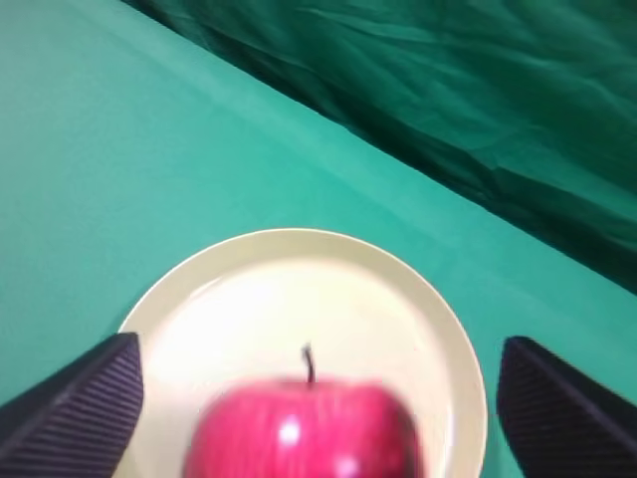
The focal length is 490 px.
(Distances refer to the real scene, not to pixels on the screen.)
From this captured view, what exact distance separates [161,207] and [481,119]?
233 mm

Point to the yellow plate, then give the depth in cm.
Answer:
(229, 299), 28.8 cm

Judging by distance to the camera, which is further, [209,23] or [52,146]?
[209,23]

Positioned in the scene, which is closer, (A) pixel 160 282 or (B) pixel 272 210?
(A) pixel 160 282

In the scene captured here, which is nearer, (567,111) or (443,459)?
(443,459)

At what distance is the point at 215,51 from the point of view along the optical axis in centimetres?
49.7

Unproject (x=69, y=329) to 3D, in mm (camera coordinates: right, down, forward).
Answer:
(-138, 55, 276)

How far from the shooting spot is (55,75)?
0.429 m

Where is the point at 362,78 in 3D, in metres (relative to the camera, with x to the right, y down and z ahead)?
(0.037, -0.124, 0.401)

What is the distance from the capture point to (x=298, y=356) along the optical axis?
0.880 ft

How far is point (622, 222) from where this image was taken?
327 mm

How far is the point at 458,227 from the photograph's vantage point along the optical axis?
0.336m

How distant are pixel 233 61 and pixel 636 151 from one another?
1.184 ft

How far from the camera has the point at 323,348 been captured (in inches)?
10.71

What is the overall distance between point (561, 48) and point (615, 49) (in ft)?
0.093

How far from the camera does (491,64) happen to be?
32.4cm

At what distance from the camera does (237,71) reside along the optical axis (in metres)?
0.445

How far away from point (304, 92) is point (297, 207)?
162 mm

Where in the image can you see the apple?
(304, 438)
